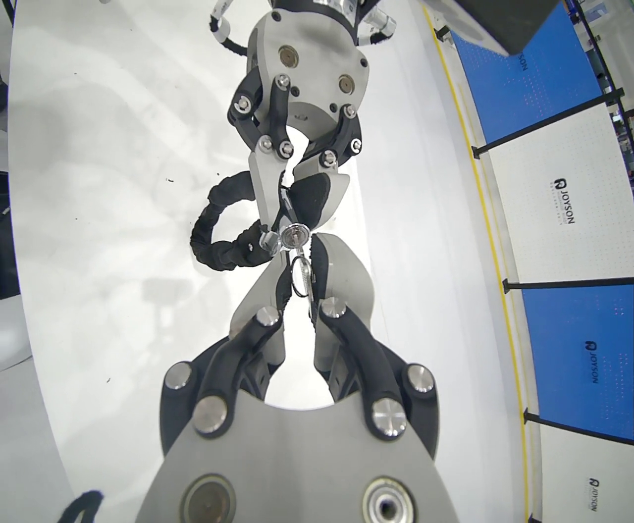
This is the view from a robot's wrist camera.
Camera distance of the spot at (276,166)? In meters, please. 0.147 m
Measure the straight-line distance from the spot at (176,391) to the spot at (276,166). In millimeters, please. 125 mm
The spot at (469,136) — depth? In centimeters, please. 239.9 cm
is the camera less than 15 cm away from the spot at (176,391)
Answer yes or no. yes
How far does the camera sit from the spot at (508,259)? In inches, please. 94.9 in
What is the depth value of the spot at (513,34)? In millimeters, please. 74 mm
